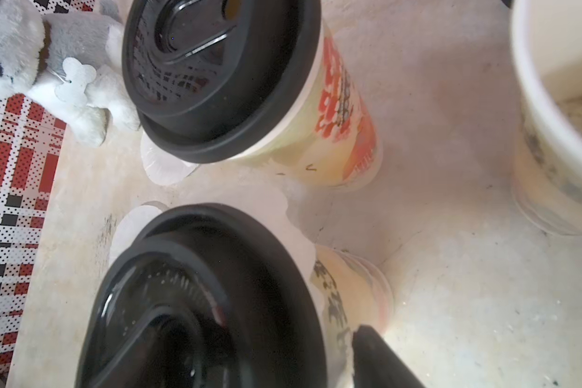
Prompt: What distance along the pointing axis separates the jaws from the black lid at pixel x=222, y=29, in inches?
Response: 1.7 in

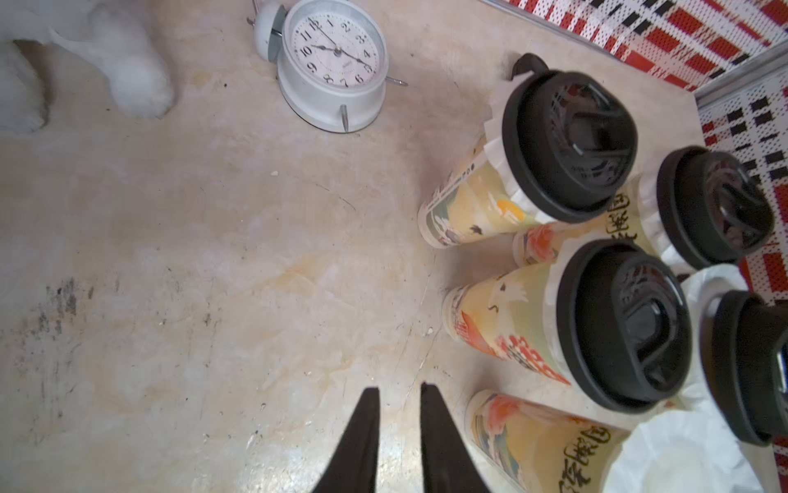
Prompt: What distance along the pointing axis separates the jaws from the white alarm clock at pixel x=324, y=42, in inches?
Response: 10.6 in

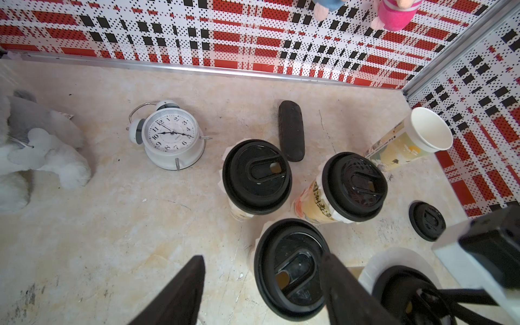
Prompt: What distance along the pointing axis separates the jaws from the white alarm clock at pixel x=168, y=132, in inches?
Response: 11.2 in

